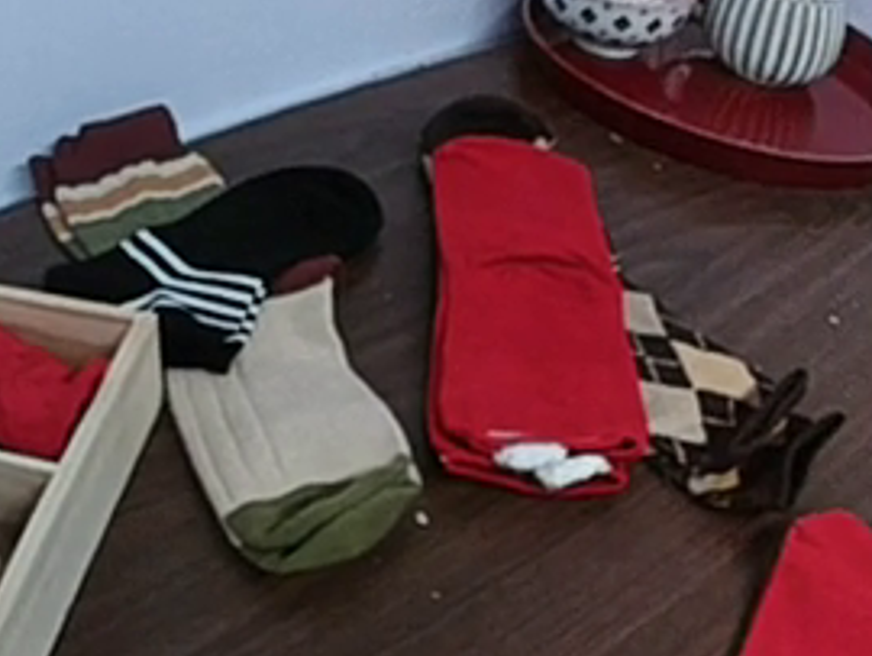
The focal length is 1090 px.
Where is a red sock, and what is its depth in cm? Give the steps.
Pixel: (534, 363)
Edge pixels: (437, 315), (621, 315)
Size in pixels = 621 - 437 = 184 px
True size ≈ 8.3 cm
Distance from the camera = focal length · true size / size in pixels = 1090 · 8.3 / 184 = 49.2 cm
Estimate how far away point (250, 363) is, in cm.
45.6
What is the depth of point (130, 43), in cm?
57.0
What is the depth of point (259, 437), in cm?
42.0
